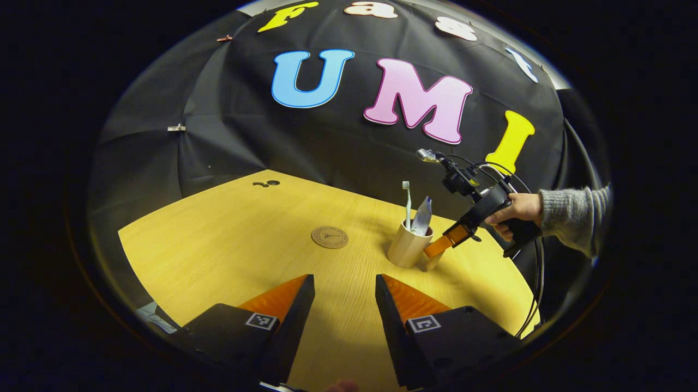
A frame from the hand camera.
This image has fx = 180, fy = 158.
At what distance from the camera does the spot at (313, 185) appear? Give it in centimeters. 74 centimeters.
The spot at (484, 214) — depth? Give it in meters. 0.23 meters.
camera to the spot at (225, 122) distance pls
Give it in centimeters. 59 centimeters.
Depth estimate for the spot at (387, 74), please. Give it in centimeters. 43 centimeters.
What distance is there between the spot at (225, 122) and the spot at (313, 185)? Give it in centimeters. 56 centimeters.
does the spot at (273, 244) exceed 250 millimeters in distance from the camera Yes.
